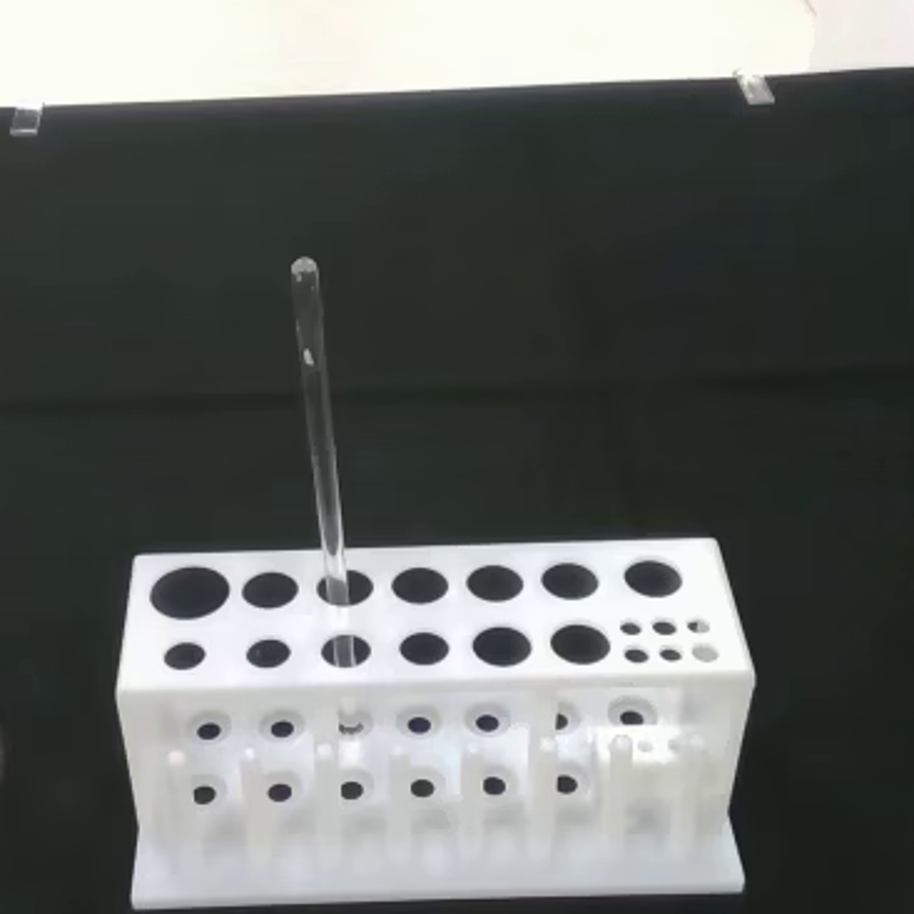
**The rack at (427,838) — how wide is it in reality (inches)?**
5

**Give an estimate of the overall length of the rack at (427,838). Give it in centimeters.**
23

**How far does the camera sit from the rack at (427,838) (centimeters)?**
59

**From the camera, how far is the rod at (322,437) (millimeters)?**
508

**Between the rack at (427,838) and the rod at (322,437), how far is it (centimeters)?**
18

